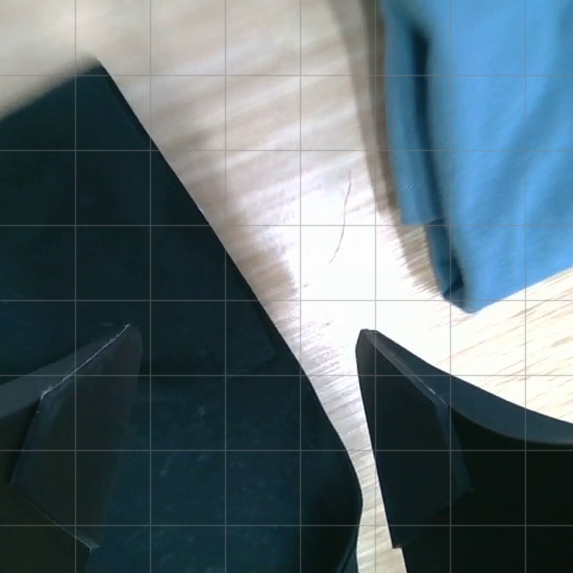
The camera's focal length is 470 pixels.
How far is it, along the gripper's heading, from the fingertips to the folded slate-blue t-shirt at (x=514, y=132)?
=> Approximately 6.4 cm.
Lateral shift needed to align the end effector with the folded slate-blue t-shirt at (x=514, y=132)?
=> Right: 9.4 cm.
